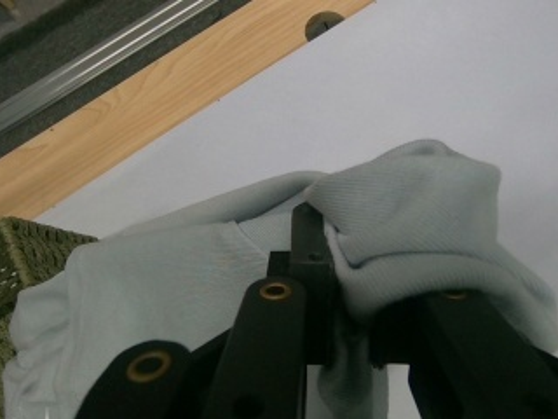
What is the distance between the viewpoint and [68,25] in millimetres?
1198

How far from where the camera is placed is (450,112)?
1.197 ft

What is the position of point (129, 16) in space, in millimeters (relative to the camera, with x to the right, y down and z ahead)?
(-452, -588, 1174)

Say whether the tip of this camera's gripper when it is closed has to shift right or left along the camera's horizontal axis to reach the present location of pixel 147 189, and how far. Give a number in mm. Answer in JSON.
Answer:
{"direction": "left", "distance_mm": 148}

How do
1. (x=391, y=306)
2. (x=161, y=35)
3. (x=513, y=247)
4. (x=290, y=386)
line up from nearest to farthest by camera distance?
(x=290, y=386) → (x=391, y=306) → (x=513, y=247) → (x=161, y=35)

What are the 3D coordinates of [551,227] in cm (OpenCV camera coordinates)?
(25.0, 1.7, 33.0)

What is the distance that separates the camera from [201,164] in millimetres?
388

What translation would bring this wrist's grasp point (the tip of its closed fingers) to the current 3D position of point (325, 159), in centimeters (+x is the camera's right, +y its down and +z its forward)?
(3.0, -5.7, 25.9)

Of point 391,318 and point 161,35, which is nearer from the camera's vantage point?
point 391,318

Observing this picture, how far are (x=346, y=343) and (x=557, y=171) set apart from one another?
358mm

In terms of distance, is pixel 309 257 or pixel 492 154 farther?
pixel 492 154

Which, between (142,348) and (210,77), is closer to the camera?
(142,348)

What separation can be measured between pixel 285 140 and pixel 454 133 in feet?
0.546

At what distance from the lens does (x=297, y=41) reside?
0.427m

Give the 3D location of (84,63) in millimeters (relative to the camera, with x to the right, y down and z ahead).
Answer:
(-580, -436, 1161)

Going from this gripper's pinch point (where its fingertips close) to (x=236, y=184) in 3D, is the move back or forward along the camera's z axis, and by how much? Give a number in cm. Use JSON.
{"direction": "forward", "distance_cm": 26.6}

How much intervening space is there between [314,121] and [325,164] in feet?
0.155

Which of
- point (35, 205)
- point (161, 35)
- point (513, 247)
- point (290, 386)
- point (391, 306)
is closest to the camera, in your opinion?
point (290, 386)

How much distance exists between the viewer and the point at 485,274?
0.073 metres

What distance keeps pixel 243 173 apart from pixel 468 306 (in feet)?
1.069

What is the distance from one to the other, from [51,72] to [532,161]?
4.264 ft

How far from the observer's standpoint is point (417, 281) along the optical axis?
7.4 centimetres

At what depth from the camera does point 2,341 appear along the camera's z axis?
14.65 inches

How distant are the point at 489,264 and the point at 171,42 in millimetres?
1264

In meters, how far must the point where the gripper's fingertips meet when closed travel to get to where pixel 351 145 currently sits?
0.274

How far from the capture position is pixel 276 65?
39.9cm

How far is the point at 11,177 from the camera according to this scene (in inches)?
17.20
